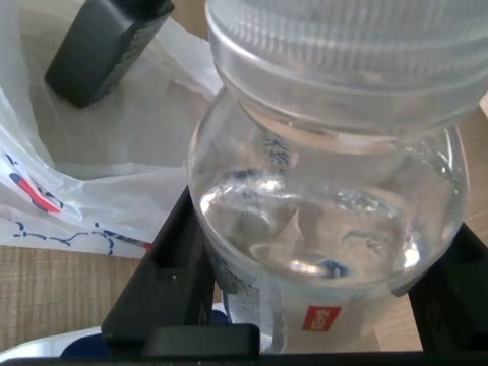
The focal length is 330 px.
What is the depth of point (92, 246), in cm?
22.6
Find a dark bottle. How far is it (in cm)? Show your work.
Position in the image: (116, 25)
Endpoints: (75, 19), (133, 61)
Size in pixels = √((133 - 75)² + (61 - 19)²) = 72 px
Actual size ≈ 5.4 cm
Distance = focal length × actual size / size in pixels = 330 × 5.4 / 72 = 24.8 cm
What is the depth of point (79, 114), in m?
0.281
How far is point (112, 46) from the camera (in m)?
0.242
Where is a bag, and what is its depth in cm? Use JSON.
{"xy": [66, 197], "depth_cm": 19.4}
